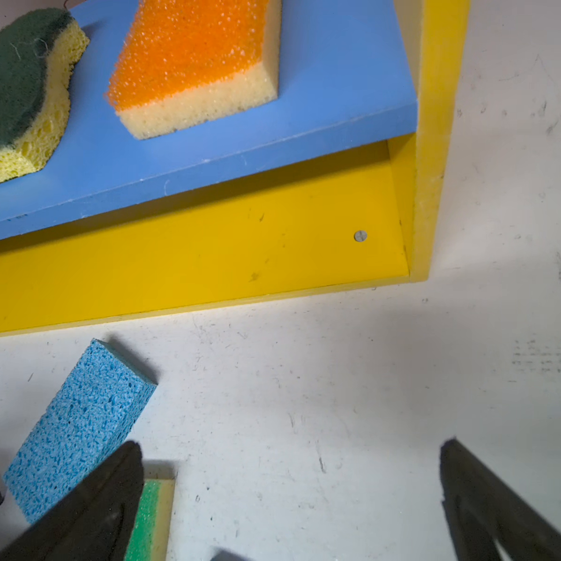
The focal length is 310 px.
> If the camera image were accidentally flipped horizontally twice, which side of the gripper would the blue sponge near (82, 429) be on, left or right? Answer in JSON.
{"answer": "left"}
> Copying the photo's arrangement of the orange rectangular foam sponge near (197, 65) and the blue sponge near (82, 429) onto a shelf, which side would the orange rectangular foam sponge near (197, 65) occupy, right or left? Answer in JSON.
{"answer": "right"}
